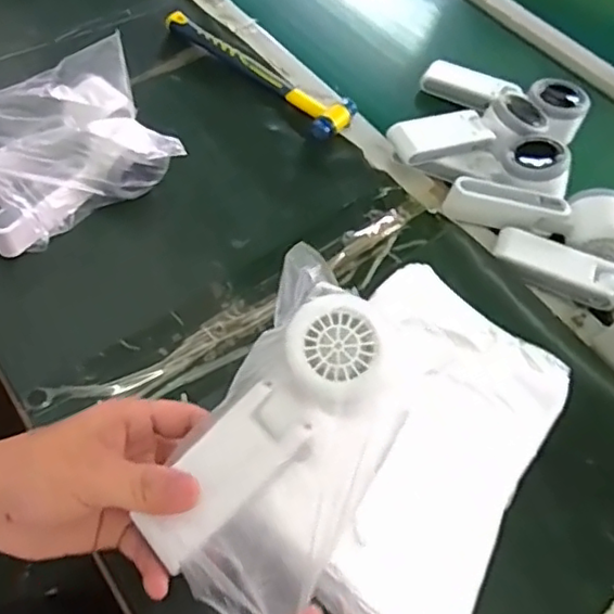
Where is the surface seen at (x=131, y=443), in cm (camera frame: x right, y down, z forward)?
(-10.0, 7.4, 36.5)

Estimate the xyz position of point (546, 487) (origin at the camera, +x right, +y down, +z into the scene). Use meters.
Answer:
(0.167, 0.124, 0.523)

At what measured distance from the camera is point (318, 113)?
659mm

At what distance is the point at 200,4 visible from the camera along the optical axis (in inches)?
29.44

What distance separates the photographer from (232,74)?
2.241 feet

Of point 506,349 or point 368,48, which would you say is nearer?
point 506,349

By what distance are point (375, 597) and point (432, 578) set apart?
0.043 m

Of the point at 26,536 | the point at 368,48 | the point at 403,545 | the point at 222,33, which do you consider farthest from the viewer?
the point at 368,48

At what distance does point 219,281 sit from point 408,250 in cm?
17.3

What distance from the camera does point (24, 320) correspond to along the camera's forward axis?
0.502 meters

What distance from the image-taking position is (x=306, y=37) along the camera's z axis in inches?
56.83

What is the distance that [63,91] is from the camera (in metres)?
0.542

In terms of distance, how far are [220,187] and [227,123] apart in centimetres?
8.9

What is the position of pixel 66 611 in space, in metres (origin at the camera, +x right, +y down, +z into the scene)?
(-0.215, 0.263, 0.588)

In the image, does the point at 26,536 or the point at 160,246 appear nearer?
the point at 26,536

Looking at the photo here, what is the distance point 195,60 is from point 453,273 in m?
0.363

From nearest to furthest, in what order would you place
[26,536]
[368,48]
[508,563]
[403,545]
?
[26,536]
[403,545]
[508,563]
[368,48]

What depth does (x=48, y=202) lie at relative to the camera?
509mm

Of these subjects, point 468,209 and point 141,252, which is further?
point 468,209

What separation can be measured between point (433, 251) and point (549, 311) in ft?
0.350

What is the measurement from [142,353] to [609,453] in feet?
1.180

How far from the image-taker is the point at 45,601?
23.21 inches

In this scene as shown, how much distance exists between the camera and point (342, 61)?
150.1cm
